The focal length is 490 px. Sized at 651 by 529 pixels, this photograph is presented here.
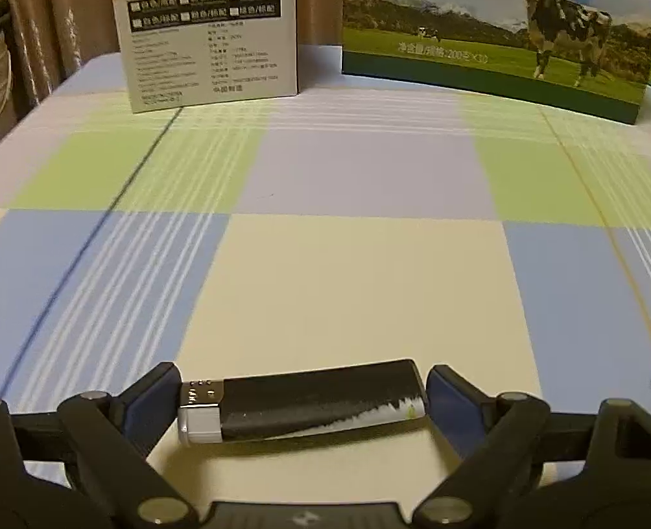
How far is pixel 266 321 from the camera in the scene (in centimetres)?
20.4

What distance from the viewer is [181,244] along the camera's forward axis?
0.24 meters

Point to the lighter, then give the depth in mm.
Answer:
(301,407), 147 mm

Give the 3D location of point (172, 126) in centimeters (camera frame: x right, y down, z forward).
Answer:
(-11.1, -10.0, 33.1)

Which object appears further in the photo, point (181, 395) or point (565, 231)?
point (565, 231)

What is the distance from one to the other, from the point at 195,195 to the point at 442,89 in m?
0.23

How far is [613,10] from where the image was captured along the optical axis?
11.86 inches

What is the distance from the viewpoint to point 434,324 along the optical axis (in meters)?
0.20

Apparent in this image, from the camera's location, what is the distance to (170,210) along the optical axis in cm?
25.8

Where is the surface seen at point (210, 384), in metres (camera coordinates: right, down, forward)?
(-0.036, 0.038, 0.148)

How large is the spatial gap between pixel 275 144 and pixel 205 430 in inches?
8.48

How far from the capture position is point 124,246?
0.23m

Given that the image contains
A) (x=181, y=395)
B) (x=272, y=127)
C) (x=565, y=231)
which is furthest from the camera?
(x=272, y=127)

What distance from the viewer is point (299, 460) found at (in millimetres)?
157

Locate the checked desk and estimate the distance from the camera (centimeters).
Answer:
[351,284], 22.0 centimeters

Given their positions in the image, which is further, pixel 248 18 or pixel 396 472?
pixel 248 18

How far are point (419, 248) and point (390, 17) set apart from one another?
0.23 m

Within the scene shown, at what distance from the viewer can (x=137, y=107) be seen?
0.34m

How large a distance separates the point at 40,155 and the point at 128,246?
0.14 meters
